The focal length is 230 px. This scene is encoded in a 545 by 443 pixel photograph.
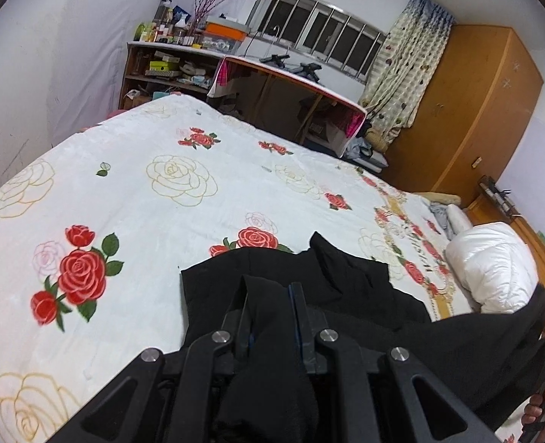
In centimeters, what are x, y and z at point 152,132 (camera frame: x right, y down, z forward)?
(-35.8, -27.0, 60.0)

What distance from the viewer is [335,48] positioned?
4.752 ft

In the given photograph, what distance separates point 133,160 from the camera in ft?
1.55

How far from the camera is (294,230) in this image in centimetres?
55.2

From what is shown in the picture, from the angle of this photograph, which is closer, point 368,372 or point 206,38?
point 368,372

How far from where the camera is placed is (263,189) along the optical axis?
634mm

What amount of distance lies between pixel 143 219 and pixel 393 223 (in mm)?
863

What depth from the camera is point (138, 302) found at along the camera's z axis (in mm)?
274

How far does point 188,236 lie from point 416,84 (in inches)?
77.66

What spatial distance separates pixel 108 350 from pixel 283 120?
1701mm

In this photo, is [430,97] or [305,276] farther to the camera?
[430,97]

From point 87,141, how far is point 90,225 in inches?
10.28

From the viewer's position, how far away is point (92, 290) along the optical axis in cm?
24.4

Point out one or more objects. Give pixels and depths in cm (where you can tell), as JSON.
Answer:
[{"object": "desk", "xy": [289, 76], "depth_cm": 98.5}, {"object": "large black garment", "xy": [337, 272], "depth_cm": 40.5}, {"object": "rose-print bedspread", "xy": [162, 181], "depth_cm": 48.3}, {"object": "wooden wardrobe", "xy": [466, 113]}, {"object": "rolled white duvet", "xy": [493, 269]}]

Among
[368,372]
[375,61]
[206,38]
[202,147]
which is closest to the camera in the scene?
[368,372]

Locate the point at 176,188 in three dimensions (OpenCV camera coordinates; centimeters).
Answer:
(-21.4, -7.5, 48.9)

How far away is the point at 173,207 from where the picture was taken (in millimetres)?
444

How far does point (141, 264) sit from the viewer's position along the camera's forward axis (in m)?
0.32
